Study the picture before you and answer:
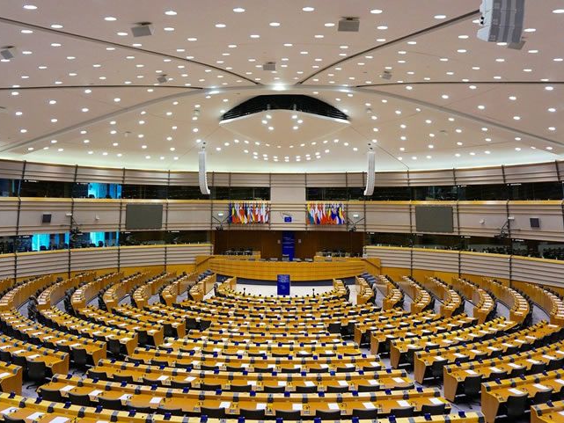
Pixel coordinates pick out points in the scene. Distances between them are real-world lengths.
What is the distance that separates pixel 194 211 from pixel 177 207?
1.36 m

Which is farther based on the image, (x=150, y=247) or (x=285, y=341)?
(x=150, y=247)

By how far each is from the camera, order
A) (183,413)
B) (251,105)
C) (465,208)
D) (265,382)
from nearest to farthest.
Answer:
(183,413)
(265,382)
(251,105)
(465,208)

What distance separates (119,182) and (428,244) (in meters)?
22.8

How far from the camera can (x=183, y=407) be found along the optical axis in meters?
7.77

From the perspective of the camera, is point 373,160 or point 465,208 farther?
point 465,208

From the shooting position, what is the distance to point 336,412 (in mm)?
7689

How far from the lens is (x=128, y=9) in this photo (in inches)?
330

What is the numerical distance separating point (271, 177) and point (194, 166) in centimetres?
604

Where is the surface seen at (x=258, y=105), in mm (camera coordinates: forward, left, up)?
(18813, 1066, 4714)

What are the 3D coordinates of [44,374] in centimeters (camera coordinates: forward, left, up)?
(1022, 581, -398)

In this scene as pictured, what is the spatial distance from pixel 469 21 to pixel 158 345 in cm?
1214

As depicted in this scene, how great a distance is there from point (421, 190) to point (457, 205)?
319 cm

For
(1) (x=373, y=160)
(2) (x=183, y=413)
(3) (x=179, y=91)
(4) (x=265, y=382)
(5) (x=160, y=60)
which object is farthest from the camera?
(1) (x=373, y=160)

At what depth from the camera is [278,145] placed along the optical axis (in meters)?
24.8

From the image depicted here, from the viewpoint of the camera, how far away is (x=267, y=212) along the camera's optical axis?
107 ft

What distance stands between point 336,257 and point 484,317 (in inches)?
588

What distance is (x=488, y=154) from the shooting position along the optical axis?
25.7 m

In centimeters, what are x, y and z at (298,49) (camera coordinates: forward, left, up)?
(1178, -46, 452)

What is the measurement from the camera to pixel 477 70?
39.6 ft

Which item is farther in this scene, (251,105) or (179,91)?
(251,105)

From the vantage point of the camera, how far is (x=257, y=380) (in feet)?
30.6

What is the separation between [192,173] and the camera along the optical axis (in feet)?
106
